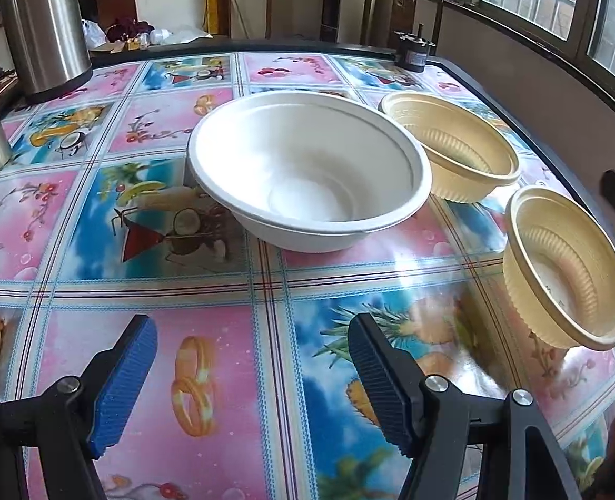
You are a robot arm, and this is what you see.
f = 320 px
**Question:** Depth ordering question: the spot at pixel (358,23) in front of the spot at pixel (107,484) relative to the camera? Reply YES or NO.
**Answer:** NO

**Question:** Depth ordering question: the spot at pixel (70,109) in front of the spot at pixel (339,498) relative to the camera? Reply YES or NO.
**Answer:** NO

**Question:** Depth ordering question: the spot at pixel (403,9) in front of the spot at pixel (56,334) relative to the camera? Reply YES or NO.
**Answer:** NO

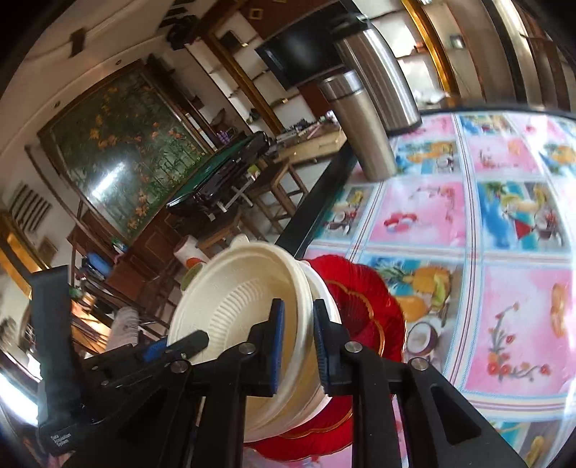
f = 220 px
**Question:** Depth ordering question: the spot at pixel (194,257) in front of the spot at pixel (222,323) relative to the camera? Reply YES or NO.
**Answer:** NO

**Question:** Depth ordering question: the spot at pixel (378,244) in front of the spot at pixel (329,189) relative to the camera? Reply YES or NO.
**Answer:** YES

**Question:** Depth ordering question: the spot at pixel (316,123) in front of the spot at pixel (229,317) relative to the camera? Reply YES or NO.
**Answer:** NO

